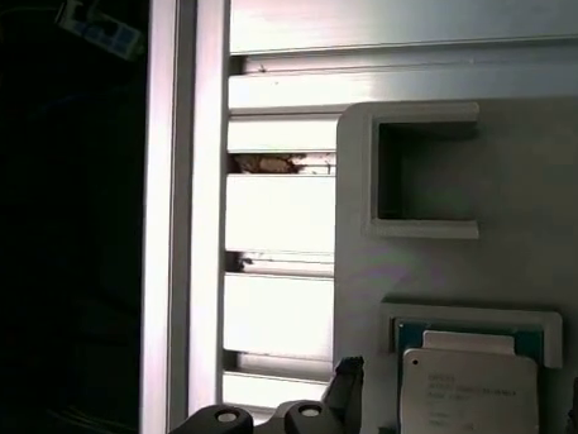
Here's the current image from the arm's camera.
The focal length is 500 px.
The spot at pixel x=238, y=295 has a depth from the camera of twenty centimetres.
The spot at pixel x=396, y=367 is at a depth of seventeen centimetres.
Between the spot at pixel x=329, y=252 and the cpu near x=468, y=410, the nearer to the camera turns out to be the cpu near x=468, y=410.
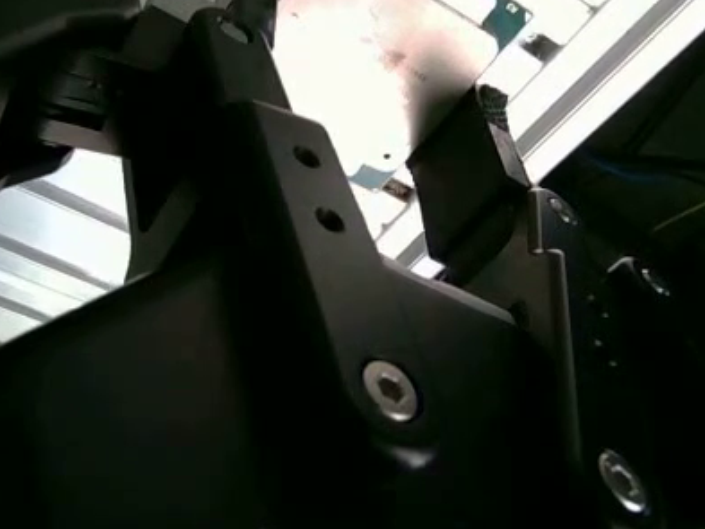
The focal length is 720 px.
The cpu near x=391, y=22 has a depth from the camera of fourteen centimetres.
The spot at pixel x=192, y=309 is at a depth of eight centimetres.
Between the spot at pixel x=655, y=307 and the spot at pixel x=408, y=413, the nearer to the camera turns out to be the spot at pixel x=408, y=413.
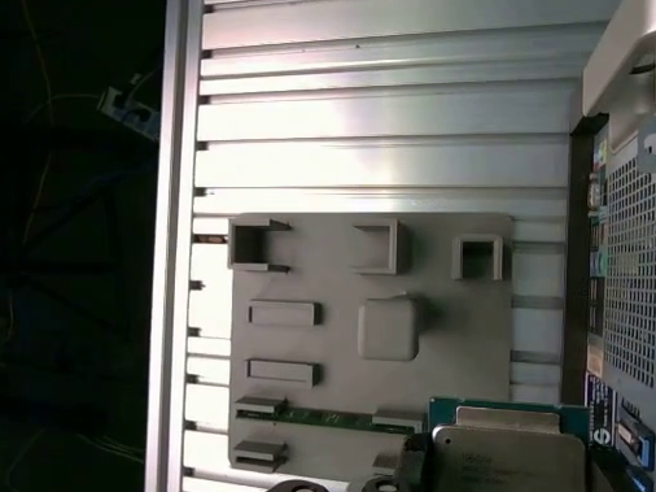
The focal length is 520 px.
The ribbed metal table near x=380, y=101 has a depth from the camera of forty centimetres.
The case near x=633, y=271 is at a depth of twenty-five centimetres.
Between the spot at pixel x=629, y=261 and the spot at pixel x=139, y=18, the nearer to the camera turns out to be the spot at pixel x=629, y=261.
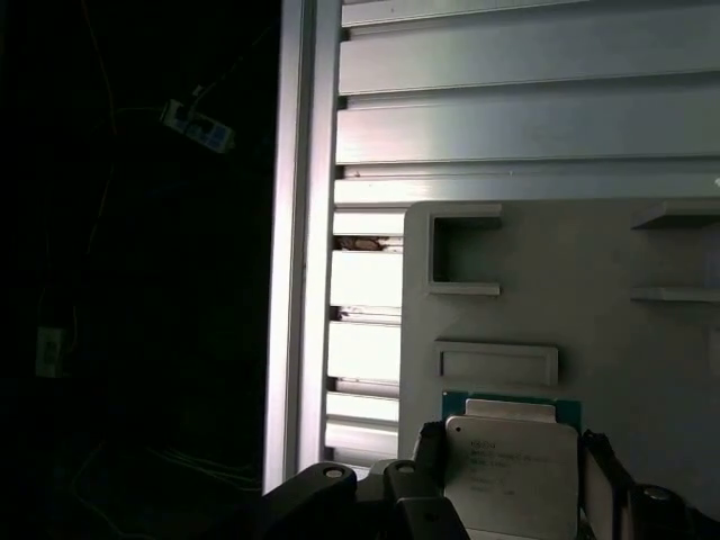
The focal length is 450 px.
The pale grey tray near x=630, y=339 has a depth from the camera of twenty centimetres.
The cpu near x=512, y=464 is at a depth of fourteen centimetres.
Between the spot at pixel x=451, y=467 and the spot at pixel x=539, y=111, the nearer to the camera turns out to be the spot at pixel x=451, y=467.
